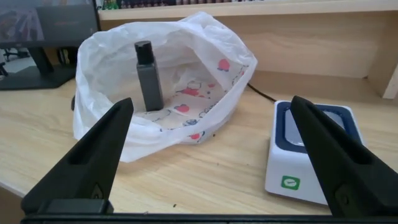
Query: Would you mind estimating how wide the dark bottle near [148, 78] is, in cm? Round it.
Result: 4
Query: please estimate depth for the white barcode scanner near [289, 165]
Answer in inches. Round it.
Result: 9
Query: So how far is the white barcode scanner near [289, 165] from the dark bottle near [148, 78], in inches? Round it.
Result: 11
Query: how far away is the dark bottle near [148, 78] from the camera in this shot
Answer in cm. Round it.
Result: 38
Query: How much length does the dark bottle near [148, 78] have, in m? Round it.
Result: 0.13
